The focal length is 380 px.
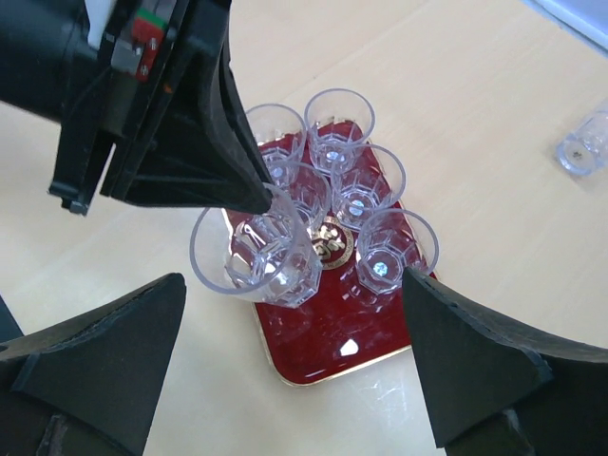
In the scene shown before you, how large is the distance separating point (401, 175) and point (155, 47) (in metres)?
0.325

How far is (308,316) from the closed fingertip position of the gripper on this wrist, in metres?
0.202

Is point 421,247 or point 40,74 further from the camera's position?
point 421,247

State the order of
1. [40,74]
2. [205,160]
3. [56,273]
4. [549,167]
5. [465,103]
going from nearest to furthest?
[40,74], [205,160], [56,273], [549,167], [465,103]

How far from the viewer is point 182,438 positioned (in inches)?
12.07

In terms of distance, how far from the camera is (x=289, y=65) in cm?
45.2

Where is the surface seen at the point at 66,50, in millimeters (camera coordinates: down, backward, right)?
(-57, -117, -76)

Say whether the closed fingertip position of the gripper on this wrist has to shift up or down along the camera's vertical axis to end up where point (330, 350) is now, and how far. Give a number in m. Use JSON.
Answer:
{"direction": "down", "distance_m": 0.086}

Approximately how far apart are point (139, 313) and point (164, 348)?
24 mm

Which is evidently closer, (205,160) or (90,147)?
(90,147)

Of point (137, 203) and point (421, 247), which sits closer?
point (137, 203)

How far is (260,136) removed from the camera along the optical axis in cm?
40.6

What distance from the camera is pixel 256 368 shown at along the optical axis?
1.075 feet

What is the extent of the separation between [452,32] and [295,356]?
0.440m

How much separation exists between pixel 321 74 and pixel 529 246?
29.8 centimetres

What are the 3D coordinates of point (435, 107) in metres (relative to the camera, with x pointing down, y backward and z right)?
(-0.142, -0.433, 0.150)

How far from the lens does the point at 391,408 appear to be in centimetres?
31.9

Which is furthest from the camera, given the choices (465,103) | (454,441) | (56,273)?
(465,103)

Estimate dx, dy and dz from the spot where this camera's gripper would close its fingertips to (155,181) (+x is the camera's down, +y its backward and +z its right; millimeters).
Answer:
(-43, -33, -68)

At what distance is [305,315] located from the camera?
0.341 meters

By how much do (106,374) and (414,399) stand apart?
293 mm

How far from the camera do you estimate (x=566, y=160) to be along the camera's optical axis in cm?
40.0

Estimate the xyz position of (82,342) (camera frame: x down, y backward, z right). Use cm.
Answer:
(2.4, -8.1, -4.9)

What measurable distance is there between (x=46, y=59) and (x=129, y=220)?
0.910 feet

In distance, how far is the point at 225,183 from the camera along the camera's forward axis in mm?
190

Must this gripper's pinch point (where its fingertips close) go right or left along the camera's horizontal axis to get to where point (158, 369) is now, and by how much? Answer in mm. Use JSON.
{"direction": "left", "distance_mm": 43}

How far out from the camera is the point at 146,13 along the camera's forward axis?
0.332ft
